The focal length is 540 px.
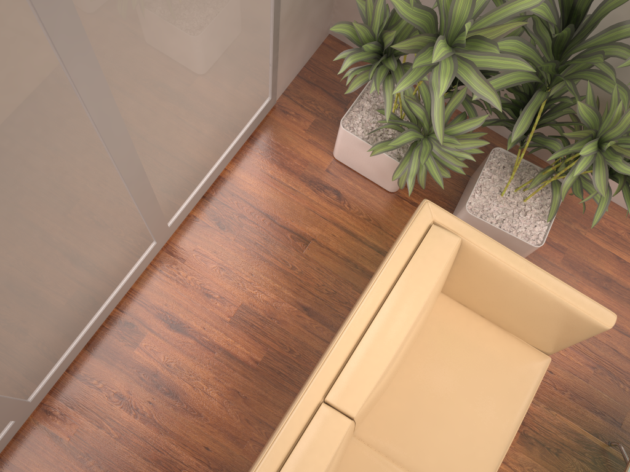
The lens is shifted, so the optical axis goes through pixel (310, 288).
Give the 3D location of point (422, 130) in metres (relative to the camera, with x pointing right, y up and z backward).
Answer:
(0.54, 0.76, -2.61)

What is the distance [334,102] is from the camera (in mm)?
3137

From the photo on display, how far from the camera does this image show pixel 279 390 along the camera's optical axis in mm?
2658

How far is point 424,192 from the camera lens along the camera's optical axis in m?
3.03

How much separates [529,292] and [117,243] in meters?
1.70

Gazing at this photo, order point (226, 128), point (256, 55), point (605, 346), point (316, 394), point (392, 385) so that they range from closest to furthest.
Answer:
point (316, 394) < point (392, 385) < point (256, 55) < point (226, 128) < point (605, 346)

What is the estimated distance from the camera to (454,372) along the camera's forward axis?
2.33m

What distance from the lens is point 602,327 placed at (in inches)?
81.0

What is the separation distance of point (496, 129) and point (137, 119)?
6.99ft

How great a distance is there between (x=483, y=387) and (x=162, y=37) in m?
1.82

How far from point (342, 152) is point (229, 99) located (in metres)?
0.71

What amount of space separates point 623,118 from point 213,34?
4.70ft

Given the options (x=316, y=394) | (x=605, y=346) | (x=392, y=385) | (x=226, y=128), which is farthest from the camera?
(x=605, y=346)

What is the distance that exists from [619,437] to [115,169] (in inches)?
105

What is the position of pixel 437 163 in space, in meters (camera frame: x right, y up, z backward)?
(0.62, 0.61, -2.67)

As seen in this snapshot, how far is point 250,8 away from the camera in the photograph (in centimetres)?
218

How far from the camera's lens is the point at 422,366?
2334mm

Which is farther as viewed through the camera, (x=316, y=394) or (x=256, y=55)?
(x=256, y=55)

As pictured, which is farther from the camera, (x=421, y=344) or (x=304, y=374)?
(x=304, y=374)

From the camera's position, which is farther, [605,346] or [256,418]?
[605,346]

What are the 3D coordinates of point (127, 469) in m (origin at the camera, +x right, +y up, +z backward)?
(-0.84, -0.83, -2.50)

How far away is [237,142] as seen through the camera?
289 cm

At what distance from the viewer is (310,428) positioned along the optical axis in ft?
6.00
